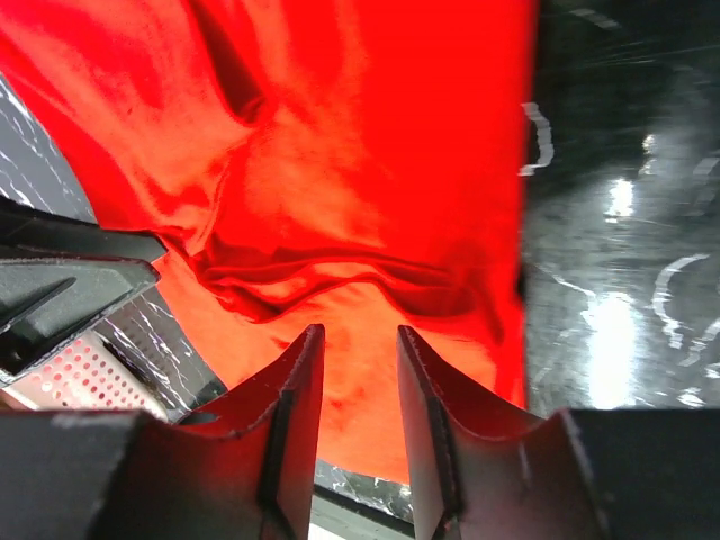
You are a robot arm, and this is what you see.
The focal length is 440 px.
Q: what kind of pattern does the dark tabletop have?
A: white marble-like veins
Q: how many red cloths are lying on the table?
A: there's one red cloth.
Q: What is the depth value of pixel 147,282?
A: 8.6 inches
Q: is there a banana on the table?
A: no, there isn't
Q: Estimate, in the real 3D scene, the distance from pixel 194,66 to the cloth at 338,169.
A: 2.0 inches
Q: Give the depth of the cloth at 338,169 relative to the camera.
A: 5.7 inches
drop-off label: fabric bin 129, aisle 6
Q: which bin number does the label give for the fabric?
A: bin 129
